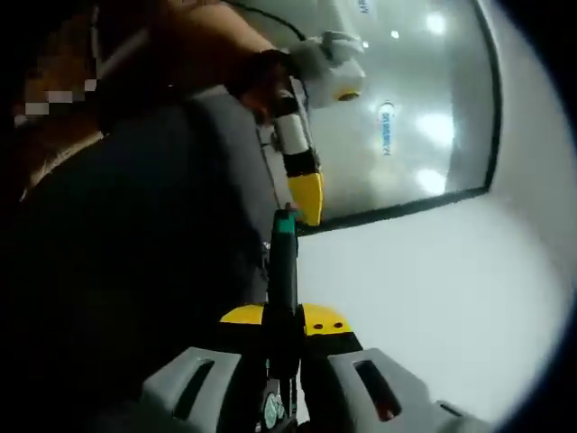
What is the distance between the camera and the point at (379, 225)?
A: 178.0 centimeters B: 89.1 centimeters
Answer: B
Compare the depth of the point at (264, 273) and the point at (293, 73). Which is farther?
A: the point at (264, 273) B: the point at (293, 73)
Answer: A
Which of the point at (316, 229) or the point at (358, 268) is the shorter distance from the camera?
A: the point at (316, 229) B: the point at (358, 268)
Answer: B
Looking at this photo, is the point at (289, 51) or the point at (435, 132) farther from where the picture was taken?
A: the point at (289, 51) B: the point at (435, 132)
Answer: B
